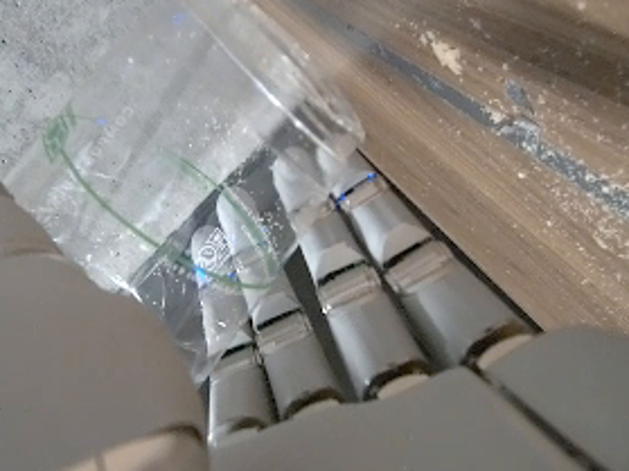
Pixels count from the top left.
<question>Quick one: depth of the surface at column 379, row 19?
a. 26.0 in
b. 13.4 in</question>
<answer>b</answer>
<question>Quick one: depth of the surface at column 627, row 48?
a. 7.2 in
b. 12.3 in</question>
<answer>a</answer>
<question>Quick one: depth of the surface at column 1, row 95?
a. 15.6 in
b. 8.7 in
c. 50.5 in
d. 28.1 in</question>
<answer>d</answer>
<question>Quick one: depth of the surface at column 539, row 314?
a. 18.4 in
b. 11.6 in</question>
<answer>a</answer>
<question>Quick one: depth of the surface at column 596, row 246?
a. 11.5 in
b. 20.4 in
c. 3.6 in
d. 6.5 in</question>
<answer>a</answer>
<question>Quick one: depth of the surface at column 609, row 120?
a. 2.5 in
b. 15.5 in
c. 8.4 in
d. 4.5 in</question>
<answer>c</answer>
